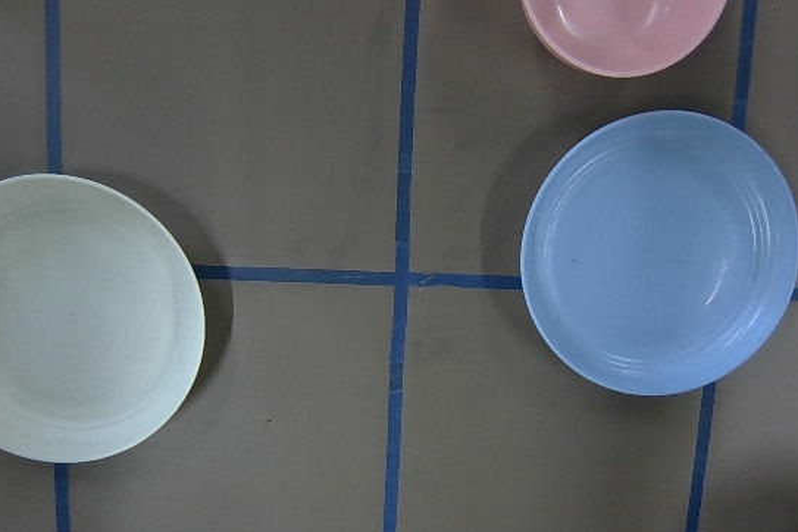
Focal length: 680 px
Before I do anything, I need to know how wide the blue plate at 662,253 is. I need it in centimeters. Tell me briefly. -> Width-wise, the blue plate at 662,253 comes in at 19.8 cm.
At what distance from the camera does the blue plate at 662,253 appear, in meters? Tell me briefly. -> In this image, the depth of the blue plate at 662,253 is roughly 0.500 m.
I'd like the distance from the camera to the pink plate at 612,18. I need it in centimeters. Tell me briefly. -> Seen from the camera, the pink plate at 612,18 lies at a depth of 46.9 cm.
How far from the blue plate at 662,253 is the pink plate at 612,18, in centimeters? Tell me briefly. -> The pink plate at 612,18 and the blue plate at 662,253 are 16.8 cm apart.
